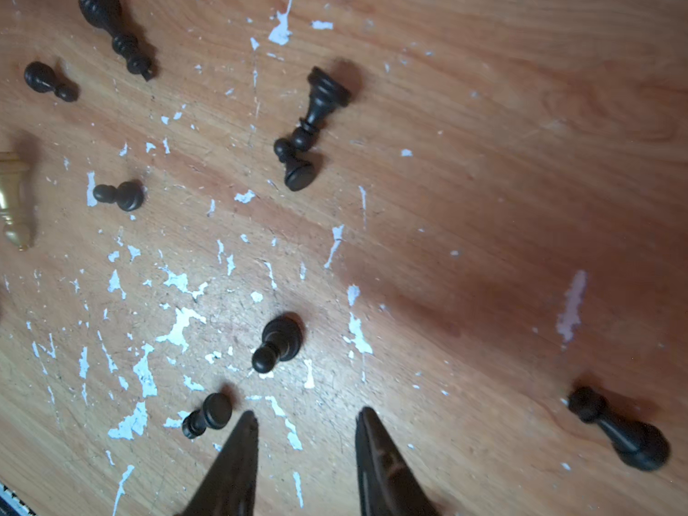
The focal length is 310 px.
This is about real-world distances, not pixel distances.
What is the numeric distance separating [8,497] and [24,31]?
31.7 cm

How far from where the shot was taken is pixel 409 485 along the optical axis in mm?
69

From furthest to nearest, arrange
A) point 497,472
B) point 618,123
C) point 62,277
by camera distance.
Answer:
point 62,277 → point 497,472 → point 618,123

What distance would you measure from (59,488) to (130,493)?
6.4 centimetres

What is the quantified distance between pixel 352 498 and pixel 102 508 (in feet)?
0.579

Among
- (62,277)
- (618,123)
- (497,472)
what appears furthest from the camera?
(62,277)

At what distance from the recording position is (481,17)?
134 mm

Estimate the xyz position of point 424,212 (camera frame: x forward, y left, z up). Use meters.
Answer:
(0.145, -0.036, 0.020)

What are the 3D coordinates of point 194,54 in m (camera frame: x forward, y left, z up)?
(0.152, 0.079, 0.101)

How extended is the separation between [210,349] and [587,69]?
0.212 m

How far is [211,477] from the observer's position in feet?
0.220

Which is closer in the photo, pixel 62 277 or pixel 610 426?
pixel 610 426

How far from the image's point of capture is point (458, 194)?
14.2 centimetres

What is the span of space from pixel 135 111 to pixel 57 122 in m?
0.059

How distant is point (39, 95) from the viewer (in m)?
0.169

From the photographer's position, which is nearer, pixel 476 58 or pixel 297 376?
pixel 476 58

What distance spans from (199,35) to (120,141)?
7.2 cm

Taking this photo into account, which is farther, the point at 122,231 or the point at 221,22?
the point at 122,231

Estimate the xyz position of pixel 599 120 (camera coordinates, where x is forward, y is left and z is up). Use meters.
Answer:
(0.132, -0.099, 0.051)

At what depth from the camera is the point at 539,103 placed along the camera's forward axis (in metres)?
0.134

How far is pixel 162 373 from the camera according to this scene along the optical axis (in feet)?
0.579

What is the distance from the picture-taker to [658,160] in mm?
131

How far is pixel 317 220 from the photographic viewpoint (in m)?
0.153
